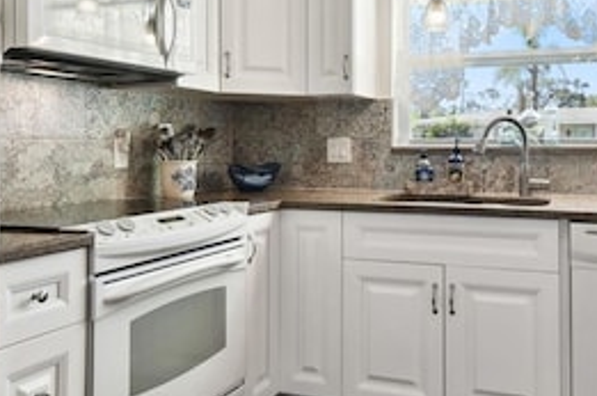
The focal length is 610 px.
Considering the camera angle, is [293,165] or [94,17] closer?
[94,17]

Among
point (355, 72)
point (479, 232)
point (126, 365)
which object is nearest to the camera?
point (126, 365)

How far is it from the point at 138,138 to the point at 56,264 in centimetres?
120

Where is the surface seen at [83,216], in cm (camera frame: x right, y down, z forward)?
(-68, 4, 212)

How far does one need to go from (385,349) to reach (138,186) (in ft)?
4.16

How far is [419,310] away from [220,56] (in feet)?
4.55

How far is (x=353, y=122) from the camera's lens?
126 inches

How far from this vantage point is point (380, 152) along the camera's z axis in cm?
316

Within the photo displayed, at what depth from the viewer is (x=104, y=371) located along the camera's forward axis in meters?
1.82

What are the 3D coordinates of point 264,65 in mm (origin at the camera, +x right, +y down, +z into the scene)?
(-145, -629, 2835)

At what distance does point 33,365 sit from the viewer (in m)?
1.63

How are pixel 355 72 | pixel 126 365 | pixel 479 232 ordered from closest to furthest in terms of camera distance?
1. pixel 126 365
2. pixel 479 232
3. pixel 355 72

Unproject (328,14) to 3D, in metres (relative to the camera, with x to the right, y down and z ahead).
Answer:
(0.15, -0.88, 2.84)

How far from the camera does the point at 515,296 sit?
2278mm

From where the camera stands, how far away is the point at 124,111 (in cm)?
270

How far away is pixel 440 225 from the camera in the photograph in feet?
7.81

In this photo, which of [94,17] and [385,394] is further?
[385,394]

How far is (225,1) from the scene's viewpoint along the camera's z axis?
2.74 meters

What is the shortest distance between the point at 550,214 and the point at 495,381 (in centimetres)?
67

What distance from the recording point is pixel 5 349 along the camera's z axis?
155 centimetres

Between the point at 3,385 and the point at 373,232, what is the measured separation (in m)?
1.39

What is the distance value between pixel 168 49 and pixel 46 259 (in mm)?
932

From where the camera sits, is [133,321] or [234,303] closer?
[133,321]
